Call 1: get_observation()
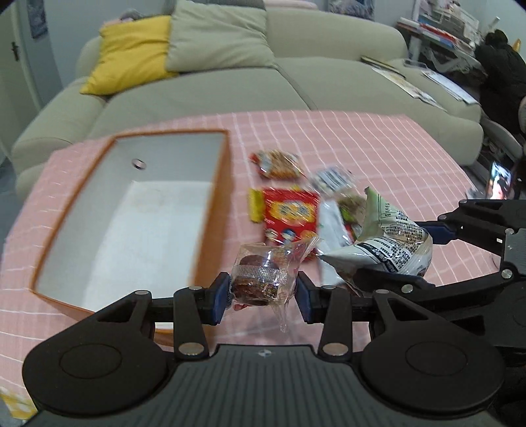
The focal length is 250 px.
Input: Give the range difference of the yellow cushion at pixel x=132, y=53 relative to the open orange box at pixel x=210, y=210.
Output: The yellow cushion at pixel x=132, y=53 sits 451 millimeters further back.
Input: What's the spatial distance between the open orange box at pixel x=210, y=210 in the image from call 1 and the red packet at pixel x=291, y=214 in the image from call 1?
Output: They're about 137 millimeters apart.
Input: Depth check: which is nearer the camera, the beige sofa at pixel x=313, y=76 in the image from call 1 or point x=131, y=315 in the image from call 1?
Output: I'd say point x=131, y=315 in the image from call 1.
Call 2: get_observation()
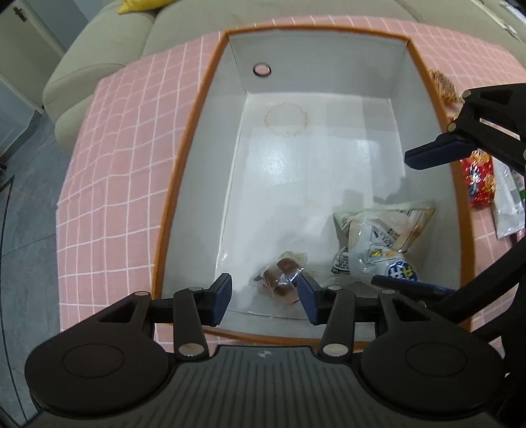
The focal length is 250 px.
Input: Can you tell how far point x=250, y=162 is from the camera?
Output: 283 millimeters, roughly.
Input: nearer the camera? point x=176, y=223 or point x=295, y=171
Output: Point x=176, y=223 is closer.
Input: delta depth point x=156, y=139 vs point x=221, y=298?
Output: I'd say 197 millimeters.
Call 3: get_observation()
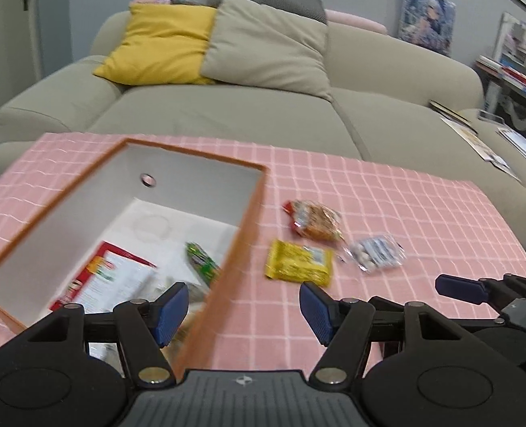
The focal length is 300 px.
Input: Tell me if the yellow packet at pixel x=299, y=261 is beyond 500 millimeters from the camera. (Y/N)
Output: N
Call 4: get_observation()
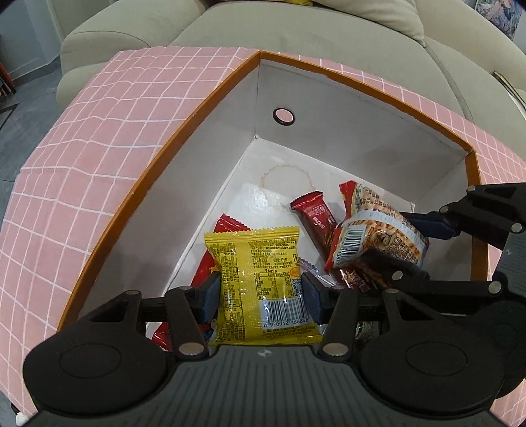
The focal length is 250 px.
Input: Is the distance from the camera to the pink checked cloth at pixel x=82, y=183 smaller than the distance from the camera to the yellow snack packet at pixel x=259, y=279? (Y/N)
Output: N
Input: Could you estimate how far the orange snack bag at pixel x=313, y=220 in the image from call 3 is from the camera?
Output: Around 430 millimeters.
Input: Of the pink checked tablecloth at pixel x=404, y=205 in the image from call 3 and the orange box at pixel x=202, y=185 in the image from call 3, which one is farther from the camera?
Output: The pink checked tablecloth is further away.
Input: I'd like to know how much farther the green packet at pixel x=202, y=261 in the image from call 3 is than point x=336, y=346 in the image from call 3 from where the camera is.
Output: 282 millimeters.
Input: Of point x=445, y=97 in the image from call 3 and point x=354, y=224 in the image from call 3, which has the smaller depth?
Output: Point x=354, y=224 in the image from call 3, by the look of it.
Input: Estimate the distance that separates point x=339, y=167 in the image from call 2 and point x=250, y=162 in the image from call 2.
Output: Approximately 103 millimeters.
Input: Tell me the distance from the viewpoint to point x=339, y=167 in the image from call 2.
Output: Depth: 265 millimeters.
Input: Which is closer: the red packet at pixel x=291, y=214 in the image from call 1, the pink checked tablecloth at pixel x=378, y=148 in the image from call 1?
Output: I'd say the red packet.
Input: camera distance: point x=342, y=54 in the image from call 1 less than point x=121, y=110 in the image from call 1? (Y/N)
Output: N
